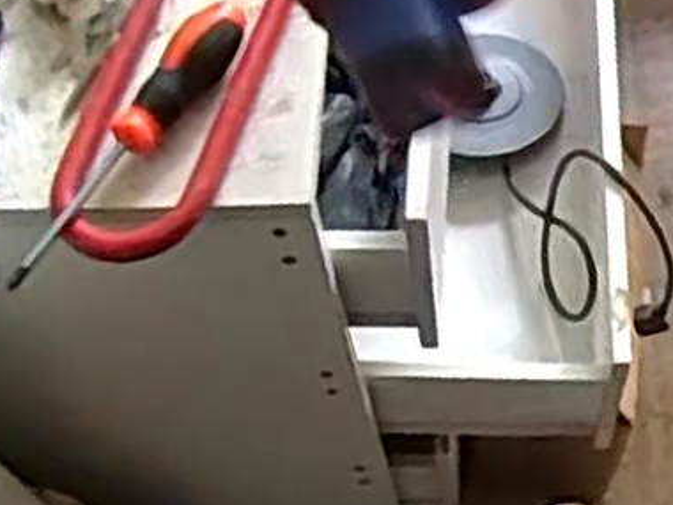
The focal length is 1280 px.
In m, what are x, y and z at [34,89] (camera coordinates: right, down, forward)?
(-0.170, -0.092, 0.741)

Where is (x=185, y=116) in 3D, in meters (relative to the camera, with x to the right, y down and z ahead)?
(-0.082, -0.075, 0.709)

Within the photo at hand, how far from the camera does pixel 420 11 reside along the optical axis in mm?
524

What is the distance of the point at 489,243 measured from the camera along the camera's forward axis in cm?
110.1

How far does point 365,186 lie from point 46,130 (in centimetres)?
22.5

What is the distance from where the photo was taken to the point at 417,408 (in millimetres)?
980

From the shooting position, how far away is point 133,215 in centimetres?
68.8

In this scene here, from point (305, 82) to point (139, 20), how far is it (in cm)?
10.9

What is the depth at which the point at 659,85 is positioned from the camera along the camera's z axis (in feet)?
5.058

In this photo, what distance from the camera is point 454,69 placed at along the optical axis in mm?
530

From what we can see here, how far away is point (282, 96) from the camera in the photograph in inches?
28.23

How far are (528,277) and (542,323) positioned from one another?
0.048 m

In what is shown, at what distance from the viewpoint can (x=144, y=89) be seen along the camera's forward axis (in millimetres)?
707

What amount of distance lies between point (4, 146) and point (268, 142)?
0.483ft

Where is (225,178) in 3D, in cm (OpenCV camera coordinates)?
(-5.8, -4.0, 68.8)

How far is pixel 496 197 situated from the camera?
110.6 cm
